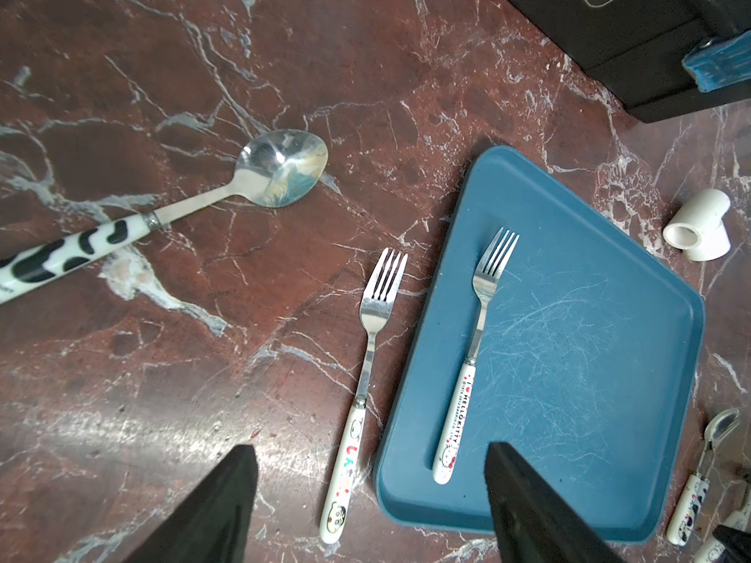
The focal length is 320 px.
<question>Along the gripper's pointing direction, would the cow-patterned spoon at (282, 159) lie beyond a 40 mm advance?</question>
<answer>yes</answer>
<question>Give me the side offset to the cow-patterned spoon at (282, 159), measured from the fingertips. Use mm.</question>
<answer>left 44 mm</answer>
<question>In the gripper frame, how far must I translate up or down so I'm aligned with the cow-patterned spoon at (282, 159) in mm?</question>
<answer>up 62 mm</answer>
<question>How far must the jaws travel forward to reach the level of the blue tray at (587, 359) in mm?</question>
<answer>approx. 176 mm</answer>
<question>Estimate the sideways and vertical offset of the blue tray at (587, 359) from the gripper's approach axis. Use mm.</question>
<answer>right 205 mm, then down 118 mm</answer>
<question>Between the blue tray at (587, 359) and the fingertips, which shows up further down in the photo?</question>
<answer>the fingertips</answer>
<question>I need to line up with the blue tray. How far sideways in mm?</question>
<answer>right 205 mm</answer>
